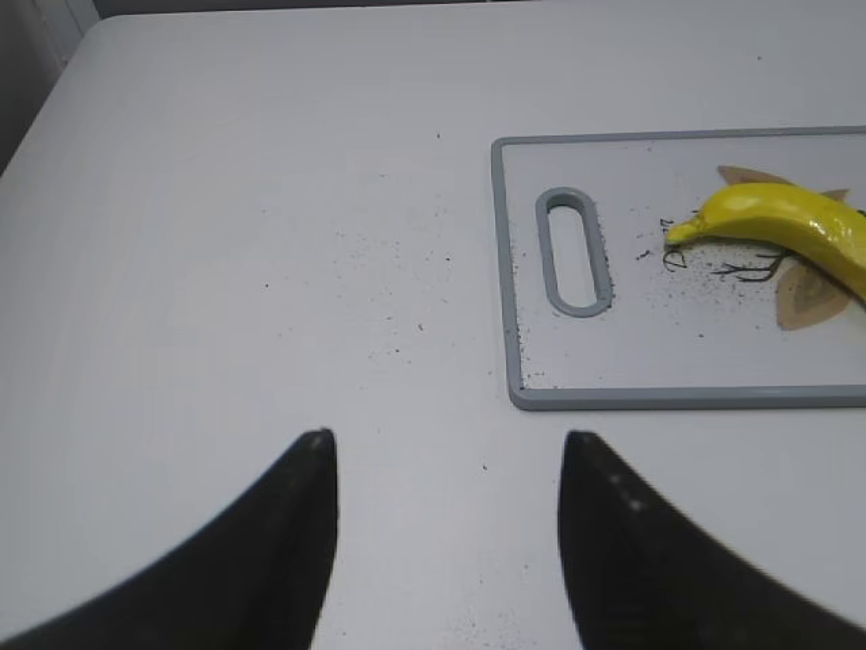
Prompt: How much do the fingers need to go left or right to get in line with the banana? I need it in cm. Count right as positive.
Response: 22.4

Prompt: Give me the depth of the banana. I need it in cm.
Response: 39.6

